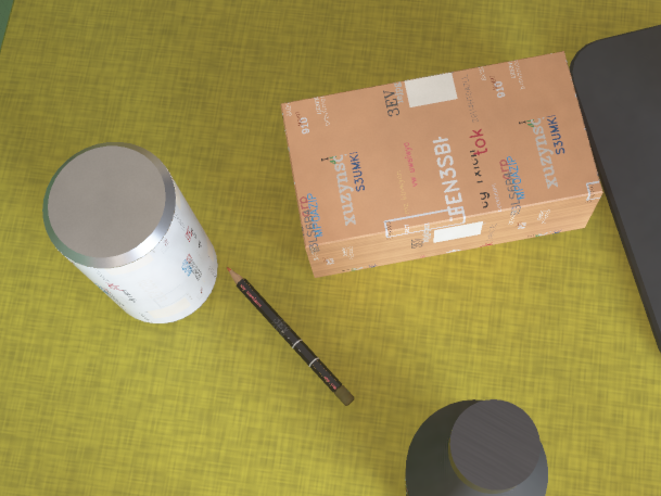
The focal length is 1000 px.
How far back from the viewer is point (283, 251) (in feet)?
1.977

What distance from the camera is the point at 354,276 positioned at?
59.5 centimetres

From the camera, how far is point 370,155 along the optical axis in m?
0.552

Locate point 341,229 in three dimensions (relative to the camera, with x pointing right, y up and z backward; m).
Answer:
(0.006, 0.010, -0.540)

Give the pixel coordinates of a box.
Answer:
(440, 164)

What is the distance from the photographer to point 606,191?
59.3 cm

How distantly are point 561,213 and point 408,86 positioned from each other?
0.367ft

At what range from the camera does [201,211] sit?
0.614m

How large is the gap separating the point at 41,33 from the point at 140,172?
8.70 inches

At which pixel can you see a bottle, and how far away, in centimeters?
[480, 472], 33.0 centimeters

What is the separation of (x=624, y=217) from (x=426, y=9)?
18.7 centimetres

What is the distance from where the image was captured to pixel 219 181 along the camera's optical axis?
620 millimetres

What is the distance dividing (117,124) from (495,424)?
1.256 feet

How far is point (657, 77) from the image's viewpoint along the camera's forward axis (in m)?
0.609

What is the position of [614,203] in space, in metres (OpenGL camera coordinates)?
(0.168, 0.026, -0.587)

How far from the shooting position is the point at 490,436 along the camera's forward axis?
33.3 centimetres

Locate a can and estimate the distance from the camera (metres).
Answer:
(130,231), 0.482 metres

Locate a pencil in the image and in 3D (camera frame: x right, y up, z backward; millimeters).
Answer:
(292, 339), at (-22, -53, -579)
